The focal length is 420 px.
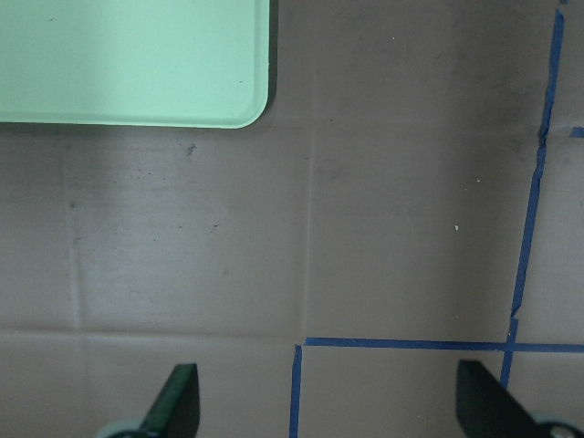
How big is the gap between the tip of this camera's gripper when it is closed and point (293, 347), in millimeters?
324

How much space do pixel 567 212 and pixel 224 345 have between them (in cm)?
39.2

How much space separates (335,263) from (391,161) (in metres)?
0.120

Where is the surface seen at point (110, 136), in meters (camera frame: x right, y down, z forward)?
(-0.183, -0.083, 0.425)

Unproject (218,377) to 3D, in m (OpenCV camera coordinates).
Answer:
(-0.085, 0.180, 0.481)

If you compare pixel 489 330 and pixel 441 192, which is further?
pixel 489 330

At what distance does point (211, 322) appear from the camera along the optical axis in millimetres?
467

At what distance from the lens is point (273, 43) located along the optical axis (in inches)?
15.91

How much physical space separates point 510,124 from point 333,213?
7.72 inches

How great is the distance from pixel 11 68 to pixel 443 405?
57.8cm

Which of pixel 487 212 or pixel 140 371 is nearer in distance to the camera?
pixel 487 212

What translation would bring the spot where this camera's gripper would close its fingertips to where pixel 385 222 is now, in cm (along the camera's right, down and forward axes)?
(8.4, -5.4, 28.2)

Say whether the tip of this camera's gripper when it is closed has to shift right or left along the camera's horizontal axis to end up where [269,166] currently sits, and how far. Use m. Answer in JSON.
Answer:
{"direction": "left", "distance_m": 0.036}

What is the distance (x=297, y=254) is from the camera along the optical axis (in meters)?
0.450

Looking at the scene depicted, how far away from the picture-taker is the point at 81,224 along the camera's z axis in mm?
445

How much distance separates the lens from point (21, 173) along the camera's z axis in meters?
0.434

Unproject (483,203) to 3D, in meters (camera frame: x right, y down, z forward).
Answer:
(0.195, -0.016, 0.437)

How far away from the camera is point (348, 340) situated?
18.52 inches

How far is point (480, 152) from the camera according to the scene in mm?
426

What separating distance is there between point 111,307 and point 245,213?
18.3 centimetres

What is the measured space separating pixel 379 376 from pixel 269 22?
39.0 cm

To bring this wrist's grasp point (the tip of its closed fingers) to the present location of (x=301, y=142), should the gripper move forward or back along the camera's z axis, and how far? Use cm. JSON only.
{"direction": "forward", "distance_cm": 26.5}

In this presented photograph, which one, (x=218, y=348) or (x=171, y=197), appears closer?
(x=171, y=197)

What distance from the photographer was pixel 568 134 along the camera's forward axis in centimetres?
42.2

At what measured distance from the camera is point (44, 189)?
1.434 ft
